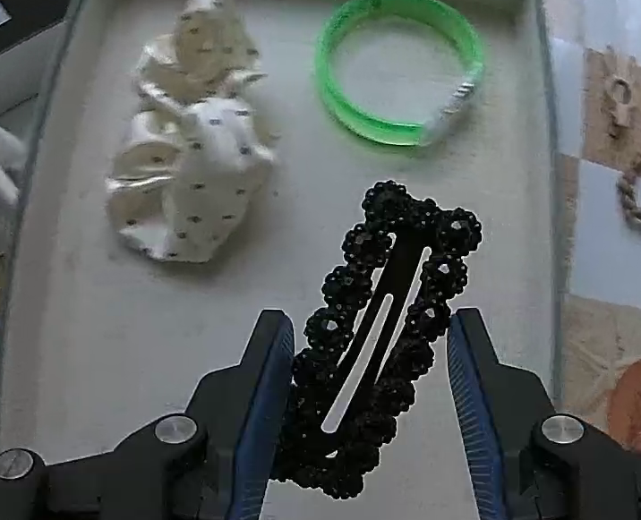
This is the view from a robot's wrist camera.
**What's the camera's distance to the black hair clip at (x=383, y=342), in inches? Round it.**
About 5 in.

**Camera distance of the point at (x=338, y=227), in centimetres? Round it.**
About 23 cm.

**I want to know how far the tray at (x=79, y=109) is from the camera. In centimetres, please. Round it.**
Estimated at 23 cm.

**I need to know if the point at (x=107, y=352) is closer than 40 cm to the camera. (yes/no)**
yes

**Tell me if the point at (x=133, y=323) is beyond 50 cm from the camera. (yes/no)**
no

